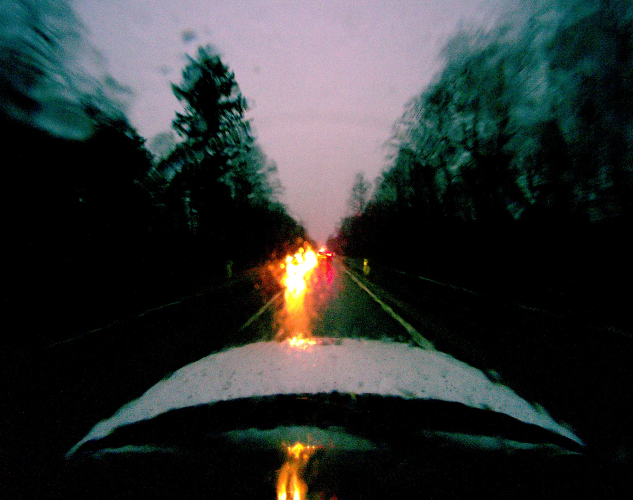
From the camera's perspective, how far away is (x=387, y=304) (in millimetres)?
6639

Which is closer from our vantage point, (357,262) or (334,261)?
(357,262)

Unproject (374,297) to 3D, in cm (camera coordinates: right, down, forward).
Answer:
(178, 161, 792)

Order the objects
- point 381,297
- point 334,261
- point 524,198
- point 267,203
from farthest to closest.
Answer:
1. point 267,203
2. point 334,261
3. point 524,198
4. point 381,297

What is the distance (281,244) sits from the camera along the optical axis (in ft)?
203

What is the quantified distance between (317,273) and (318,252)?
2.27 meters

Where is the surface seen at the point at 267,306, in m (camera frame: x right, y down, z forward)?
(-1.50, 1.59, 6.61)

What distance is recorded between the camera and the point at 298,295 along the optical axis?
310 inches

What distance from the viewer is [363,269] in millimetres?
15367

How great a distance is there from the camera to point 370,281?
1159cm

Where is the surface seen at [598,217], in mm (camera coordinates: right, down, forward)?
(9388, -1026, 7998)

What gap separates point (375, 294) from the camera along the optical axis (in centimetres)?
799

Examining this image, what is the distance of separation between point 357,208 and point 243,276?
4229cm

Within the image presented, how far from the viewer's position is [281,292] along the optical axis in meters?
8.48

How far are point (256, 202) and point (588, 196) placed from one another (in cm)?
3050

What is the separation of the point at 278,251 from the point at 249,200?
97.0 feet

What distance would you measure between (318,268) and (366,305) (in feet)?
61.1

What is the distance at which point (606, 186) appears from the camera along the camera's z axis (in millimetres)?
9399

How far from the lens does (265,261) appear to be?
41.5 meters

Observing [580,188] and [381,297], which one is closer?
[381,297]

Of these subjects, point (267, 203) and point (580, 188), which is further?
point (267, 203)

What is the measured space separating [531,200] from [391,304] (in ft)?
32.2

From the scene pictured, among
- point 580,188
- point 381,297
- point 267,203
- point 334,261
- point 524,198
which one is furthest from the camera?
point 267,203
